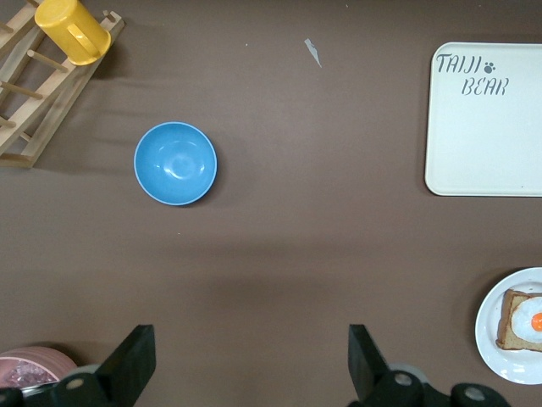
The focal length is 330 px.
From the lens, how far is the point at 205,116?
22.52 inches

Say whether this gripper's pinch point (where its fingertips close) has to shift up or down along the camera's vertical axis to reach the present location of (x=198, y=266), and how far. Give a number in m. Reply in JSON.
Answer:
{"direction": "down", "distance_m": 0.046}

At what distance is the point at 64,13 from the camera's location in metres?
0.431

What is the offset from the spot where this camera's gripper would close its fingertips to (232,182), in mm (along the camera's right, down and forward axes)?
(-63, -106, 420)

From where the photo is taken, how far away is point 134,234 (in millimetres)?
590

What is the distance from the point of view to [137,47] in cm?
55.8

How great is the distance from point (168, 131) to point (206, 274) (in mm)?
259

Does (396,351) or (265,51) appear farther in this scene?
(396,351)

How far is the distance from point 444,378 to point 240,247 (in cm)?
46.7

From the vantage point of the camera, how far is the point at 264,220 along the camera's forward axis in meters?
0.592

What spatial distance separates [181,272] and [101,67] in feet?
1.261

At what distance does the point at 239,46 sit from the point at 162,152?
0.225m

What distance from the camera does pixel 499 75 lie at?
0.573 metres

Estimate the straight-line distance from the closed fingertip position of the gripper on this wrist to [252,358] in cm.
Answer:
50.4

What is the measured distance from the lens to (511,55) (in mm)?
569

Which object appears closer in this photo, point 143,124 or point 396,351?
point 143,124

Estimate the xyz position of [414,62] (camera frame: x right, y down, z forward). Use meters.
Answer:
(0.246, -0.254, 0.570)

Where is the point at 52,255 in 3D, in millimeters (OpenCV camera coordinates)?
(-402, 88, 591)

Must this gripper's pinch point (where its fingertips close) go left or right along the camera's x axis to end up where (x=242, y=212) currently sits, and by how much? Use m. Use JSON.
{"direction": "left", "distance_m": 0.046}

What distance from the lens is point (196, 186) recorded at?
566 millimetres

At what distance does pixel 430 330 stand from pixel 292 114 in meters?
0.478

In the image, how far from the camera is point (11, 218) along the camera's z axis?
58.3 centimetres

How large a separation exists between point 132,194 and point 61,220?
138mm

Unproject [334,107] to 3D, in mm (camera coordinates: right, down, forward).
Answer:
(107, -175, 575)
